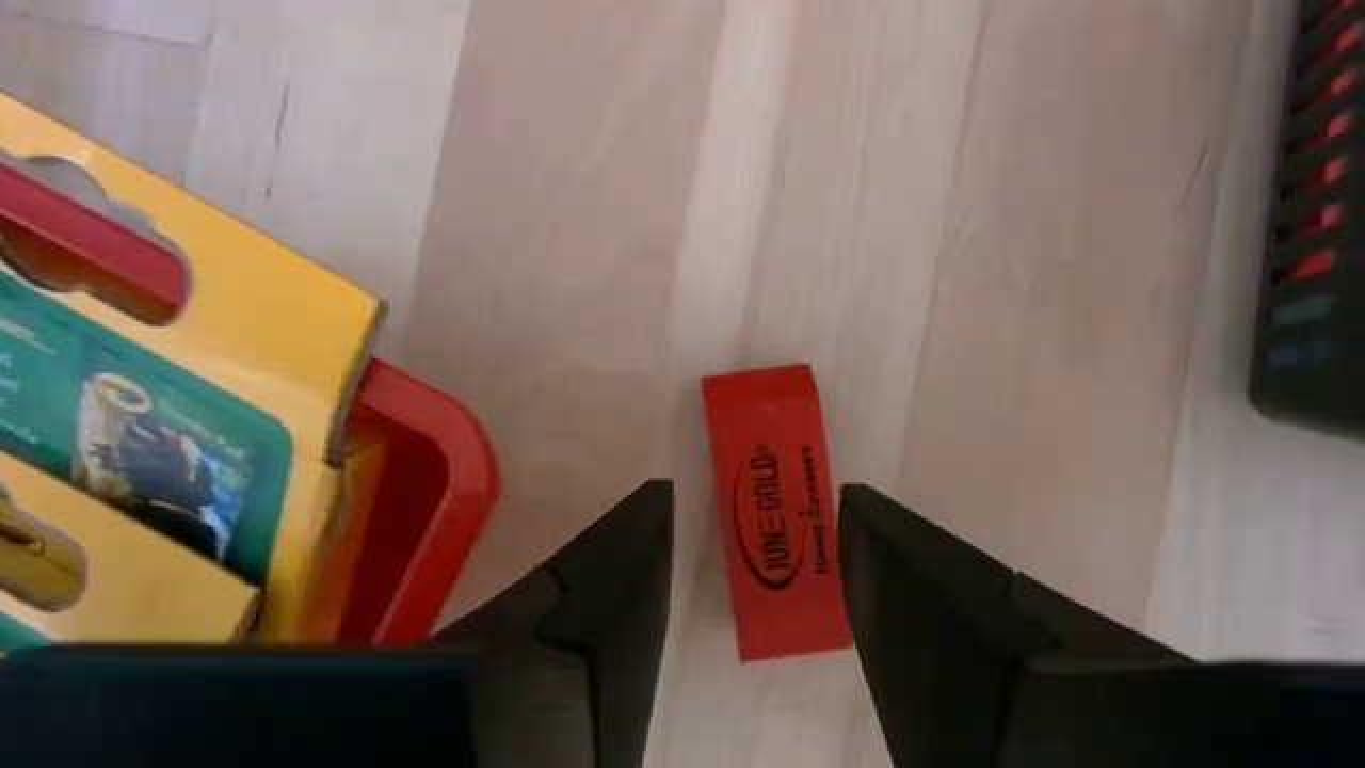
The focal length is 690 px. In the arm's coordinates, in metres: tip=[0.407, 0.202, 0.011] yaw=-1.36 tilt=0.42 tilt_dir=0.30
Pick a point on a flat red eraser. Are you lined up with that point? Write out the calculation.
Flat red eraser: at (777, 508)
Where the gripper would land: (750, 505)
Error right in the picture ≈ 0.004 m
Error up in the picture ≈ -0.001 m
Picture right, in the arm's axes = (cos(yaw), sin(yaw)) = (cos(-1.36), sin(-1.36)) = (0.209, -0.978)
Picture up, in the arm's axes = (-sin(yaw), cos(yaw)) = (0.978, 0.209)
Move = error right · picture right + error up · picture up = 0.004 · (0.209, -0.978) + (-0.001) · (0.978, 0.209) = (0.000, -0.004) m
New position = tip + move = (0.407, 0.202) + (0.000, -0.004) = (0.407, 0.198) m
Distance to move = √(0.000² + (-0.004)²) = 0.004 m
Lined up (within 0.02 m)? 0.004 < 0.02, so yes
